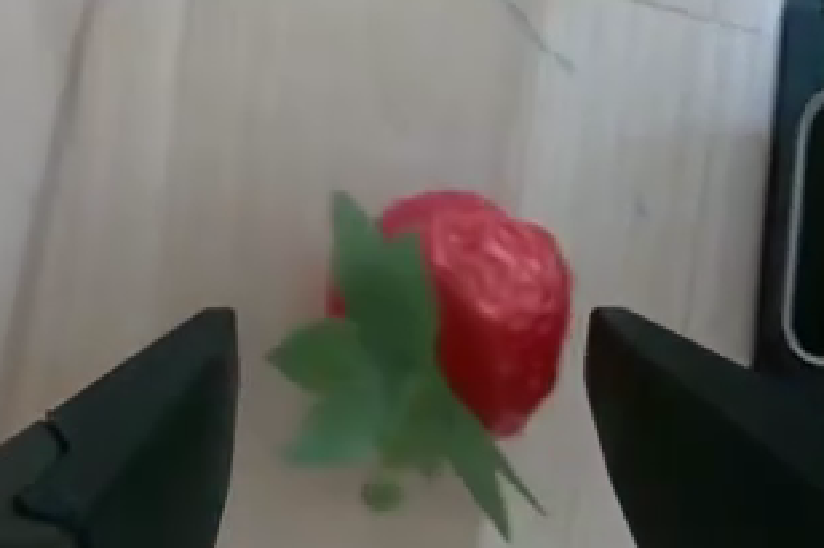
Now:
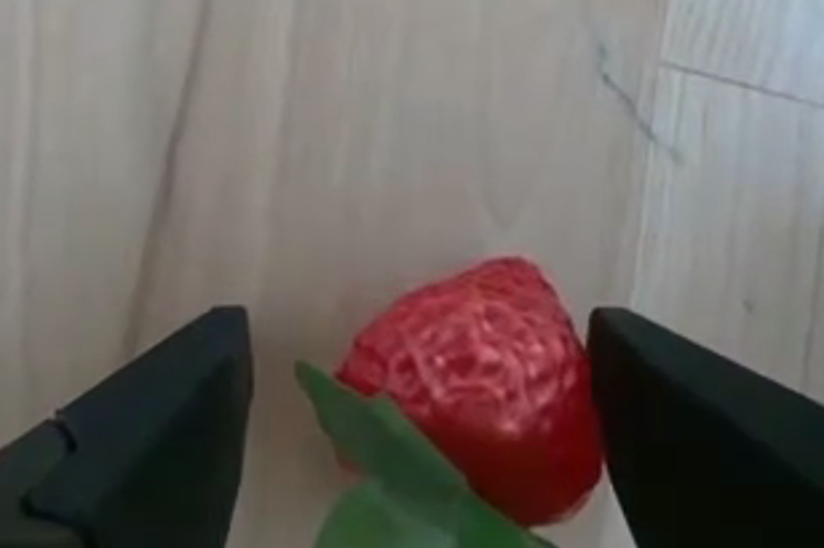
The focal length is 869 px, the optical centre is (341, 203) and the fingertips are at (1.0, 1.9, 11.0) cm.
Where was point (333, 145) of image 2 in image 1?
[231, 53]
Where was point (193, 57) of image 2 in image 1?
out of view
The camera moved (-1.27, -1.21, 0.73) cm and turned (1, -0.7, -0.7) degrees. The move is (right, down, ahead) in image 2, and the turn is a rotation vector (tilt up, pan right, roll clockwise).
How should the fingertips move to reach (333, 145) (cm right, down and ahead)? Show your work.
Match in image 1: (231, 53)
Lens distortion: small
Without the rotation = (231, 53) rotated by (-1, 0.7, 0.7) degrees = (244, 68)
Parallax in x = 244 − 333 = -89 px
Pixels from centre = 244 − 341 = -97 px
Depth = (focal length × move right − pixels from centre × move ahead) ÷ parallax = (869 × (-1.27) − (-97) × 0.73) ÷ (-89) = (-1103.63 − (-70.81)) ÷ (-89) = -1032.82 ÷ (-89) = 11.6 cm
Right of the camera = (x − centre x) × depth ÷ focal length = (333 − 341) × 11.6 ÷ 869 = -0.1 cm
Down from the camera = (y − centre y) × depth ÷ focal length = (145 − 203) × 11.6 ÷ 869 = -0.8 cm
From the fingertips = (right, down, depth) − fingertips = (-0.1, -0.8, 11.6) − (1.0, 1.9, 11.0) = (-1.1, -2.7, 0.6) cm
Between the fingers? no
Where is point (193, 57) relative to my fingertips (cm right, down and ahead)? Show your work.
Match in image 1: out of view, so can't triangulate
Depth ≈ 11.5 cm
Right of the camera = (x − centre x) × depth ÷ focal length = (193 − 341) × 11.5 ÷ 869 = -2.0 cm
Down from the camera = (y − centre y) × depth ÷ focal length = (57 − 203) × 11.5 ÷ 869 = -1.9 cm
From the fingertips = (right, down, depth) − fingertips = (-2.0, -1.9, 11.5) − (1.0, 1.9, 11.0) = (-3.0, -3.8, 0.5) cm
Between the fingers? no
